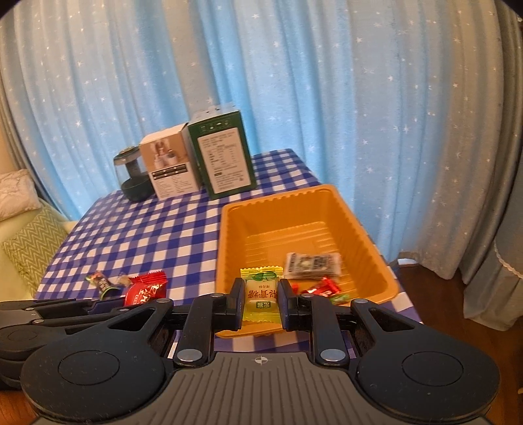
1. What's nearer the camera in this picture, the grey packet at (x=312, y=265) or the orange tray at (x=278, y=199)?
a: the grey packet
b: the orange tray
a
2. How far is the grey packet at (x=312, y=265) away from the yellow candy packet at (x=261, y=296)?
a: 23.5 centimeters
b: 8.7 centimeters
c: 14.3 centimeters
a
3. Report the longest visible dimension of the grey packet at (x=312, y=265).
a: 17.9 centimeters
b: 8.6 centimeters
b
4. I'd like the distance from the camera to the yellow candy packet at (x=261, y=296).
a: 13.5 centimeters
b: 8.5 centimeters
a
